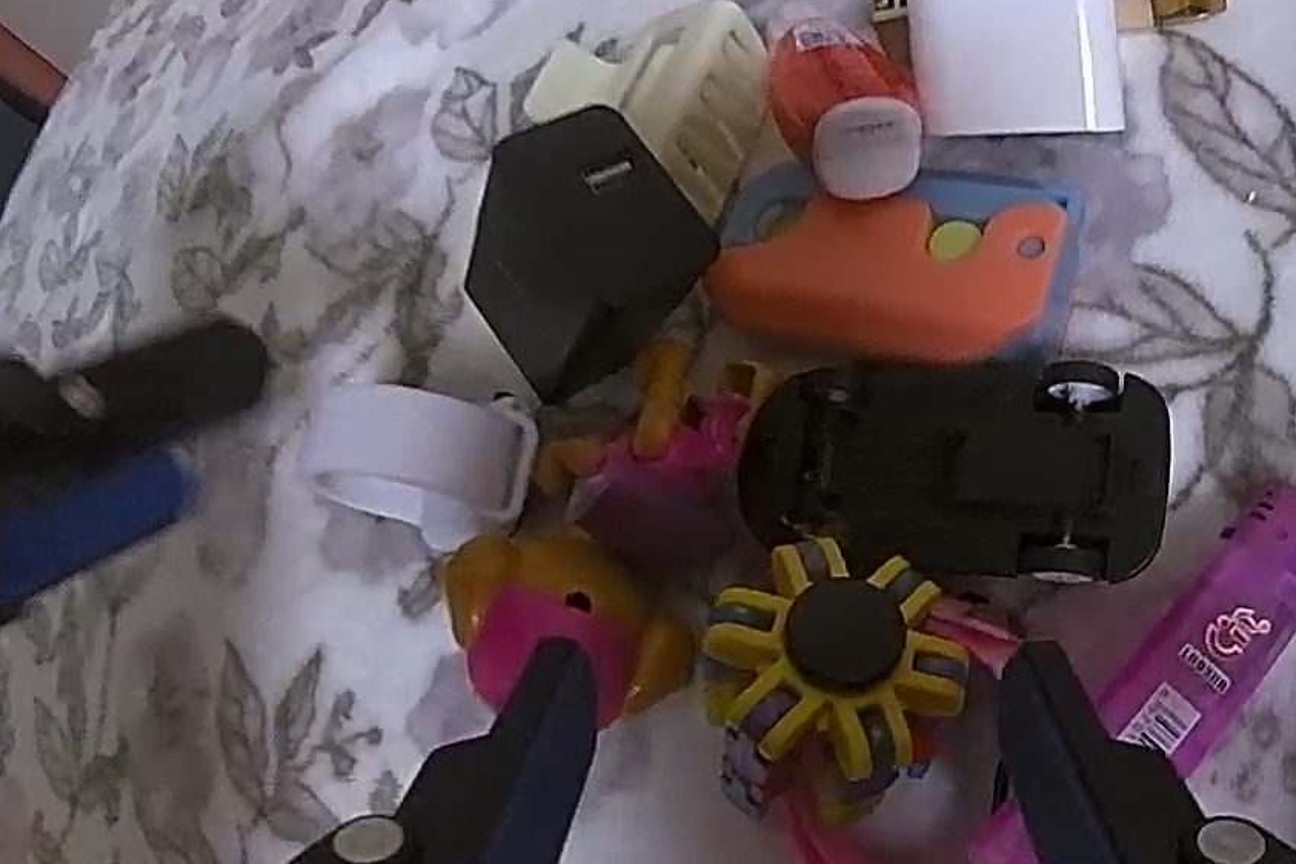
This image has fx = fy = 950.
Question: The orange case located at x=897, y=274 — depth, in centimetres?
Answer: 17.2

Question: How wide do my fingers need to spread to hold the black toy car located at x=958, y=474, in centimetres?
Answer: 3.7

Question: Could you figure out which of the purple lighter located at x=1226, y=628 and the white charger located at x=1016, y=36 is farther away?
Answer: white charger

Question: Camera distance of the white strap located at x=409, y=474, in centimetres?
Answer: 17.1

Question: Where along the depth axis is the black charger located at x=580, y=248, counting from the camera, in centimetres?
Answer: 16.8

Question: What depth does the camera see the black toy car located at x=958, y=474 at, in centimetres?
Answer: 15.1

